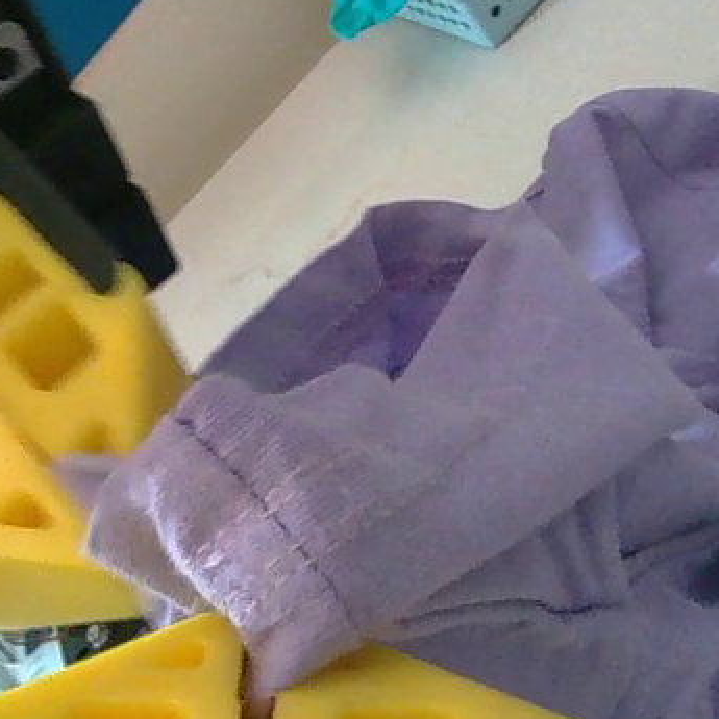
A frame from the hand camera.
Operator: Estimate the left/right move needed to align the gripper with the purple cloth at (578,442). No need to be exact.
Robot: 4 cm right
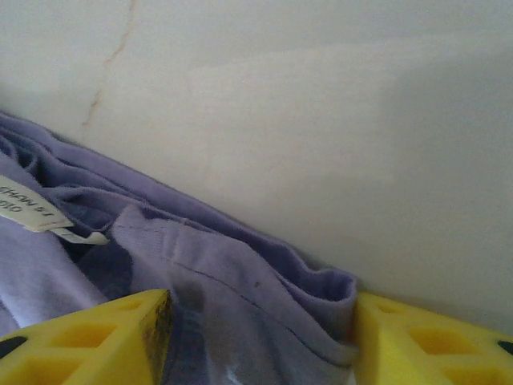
Operator: Estimate the left/right move needed to align the gripper with the white sewn label at (22,204). No need to be exact.
Robot: 8 cm left
